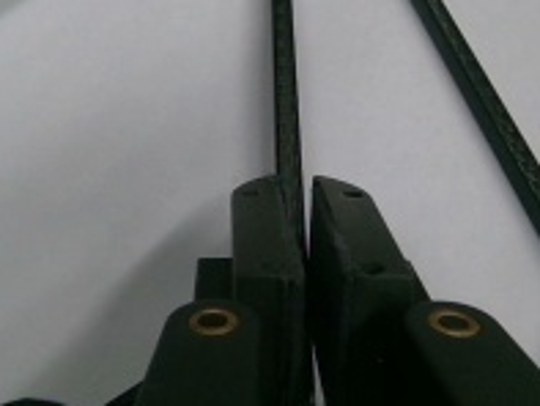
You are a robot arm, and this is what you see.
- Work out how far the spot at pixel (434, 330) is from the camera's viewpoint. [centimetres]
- 7.1 centimeters.
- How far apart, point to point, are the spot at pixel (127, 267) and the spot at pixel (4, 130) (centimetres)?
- 4.2 centimeters.
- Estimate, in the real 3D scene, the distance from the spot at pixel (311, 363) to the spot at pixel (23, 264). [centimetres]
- 6.1 centimeters.
